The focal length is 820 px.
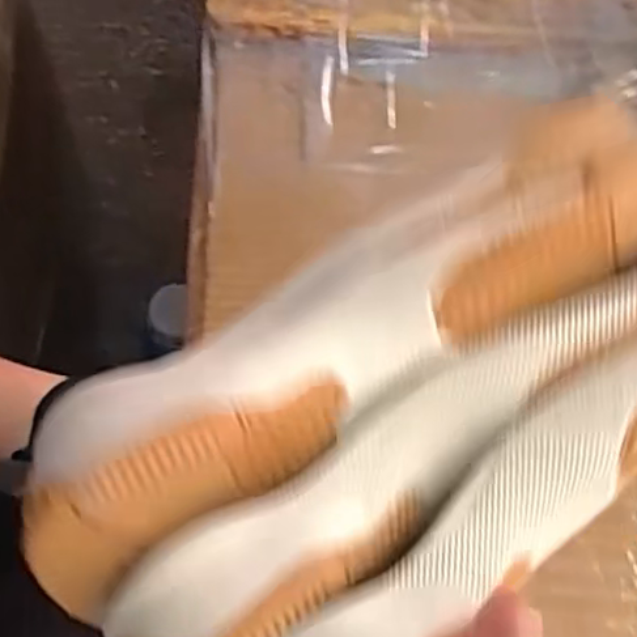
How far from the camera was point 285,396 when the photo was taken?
21.6cm

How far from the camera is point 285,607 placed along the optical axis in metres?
0.189

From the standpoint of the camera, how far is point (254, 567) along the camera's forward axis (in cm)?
19.7

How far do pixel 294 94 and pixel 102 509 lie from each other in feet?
1.121

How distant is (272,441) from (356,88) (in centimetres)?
32.2

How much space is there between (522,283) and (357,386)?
0.170 feet

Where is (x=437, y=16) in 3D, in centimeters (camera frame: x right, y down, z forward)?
(6.6, -16.8, 51.0)

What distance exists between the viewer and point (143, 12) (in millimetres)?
1440

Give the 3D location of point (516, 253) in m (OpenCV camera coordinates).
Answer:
(0.052, -0.016, 0.231)

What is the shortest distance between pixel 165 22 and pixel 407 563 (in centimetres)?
138.5

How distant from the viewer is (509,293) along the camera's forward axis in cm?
22.8

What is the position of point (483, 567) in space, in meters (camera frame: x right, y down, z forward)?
(0.041, 0.062, 0.201)

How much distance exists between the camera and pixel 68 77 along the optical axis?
4.519ft

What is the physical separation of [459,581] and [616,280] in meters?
0.092

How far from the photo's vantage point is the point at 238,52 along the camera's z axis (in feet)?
1.650

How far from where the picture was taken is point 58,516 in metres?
0.198

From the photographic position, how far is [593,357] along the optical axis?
0.740 feet
